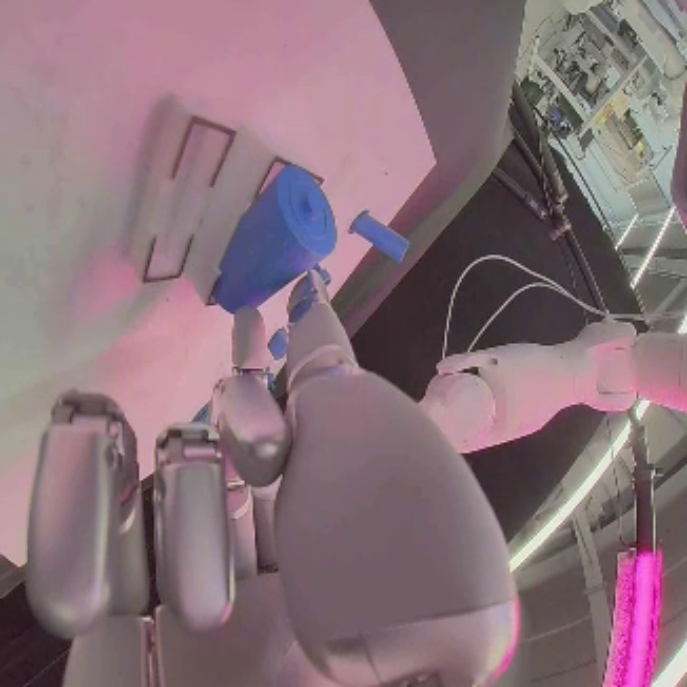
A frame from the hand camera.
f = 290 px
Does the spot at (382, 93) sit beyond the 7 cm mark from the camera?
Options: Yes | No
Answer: Yes
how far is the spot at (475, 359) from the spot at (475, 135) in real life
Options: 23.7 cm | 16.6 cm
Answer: 23.7 cm
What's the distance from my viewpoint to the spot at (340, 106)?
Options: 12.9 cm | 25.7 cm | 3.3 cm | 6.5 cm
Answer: 12.9 cm
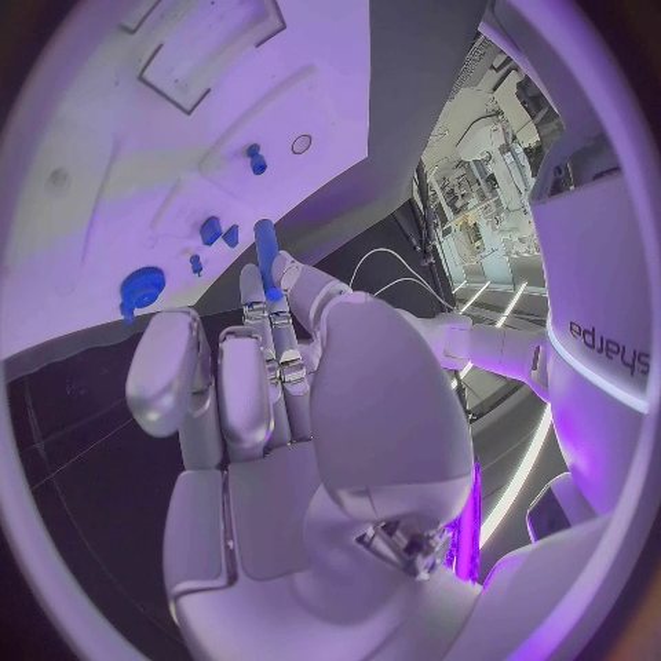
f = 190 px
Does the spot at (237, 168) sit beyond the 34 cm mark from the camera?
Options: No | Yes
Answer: No
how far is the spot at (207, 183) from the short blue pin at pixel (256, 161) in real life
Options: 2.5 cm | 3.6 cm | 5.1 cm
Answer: 5.1 cm
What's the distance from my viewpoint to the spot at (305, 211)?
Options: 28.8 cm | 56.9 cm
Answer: 28.8 cm
